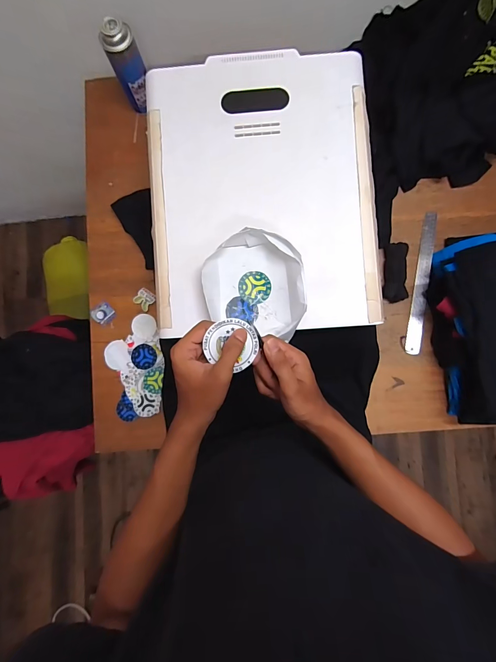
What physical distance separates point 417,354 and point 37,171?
1754mm

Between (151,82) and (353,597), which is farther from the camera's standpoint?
(151,82)

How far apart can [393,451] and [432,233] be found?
1071 millimetres

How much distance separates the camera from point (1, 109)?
1318mm

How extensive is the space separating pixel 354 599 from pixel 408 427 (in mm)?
481

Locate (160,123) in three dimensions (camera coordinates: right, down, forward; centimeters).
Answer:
(-16.1, -38.1, 58.5)

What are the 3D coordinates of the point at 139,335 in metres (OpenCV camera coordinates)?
(-0.247, 0.010, 0.724)

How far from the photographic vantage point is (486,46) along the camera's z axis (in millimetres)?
637

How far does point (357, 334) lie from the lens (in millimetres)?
666

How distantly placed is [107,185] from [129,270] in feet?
0.693

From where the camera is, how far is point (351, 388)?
688mm

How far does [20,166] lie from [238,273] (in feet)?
4.921

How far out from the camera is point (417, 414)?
70.6 centimetres

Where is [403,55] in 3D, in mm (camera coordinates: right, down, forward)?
(322, -570, 660)

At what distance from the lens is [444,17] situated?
62.6 centimetres

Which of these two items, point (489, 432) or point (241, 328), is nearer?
point (241, 328)

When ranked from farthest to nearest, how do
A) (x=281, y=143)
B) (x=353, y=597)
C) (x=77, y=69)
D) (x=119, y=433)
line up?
(x=77, y=69), (x=119, y=433), (x=281, y=143), (x=353, y=597)

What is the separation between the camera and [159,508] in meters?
0.362

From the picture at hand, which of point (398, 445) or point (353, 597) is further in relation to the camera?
point (398, 445)

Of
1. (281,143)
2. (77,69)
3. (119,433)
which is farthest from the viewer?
(77,69)

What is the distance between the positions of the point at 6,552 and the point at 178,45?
2186mm

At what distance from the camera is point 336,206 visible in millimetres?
566

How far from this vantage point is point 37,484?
876 mm
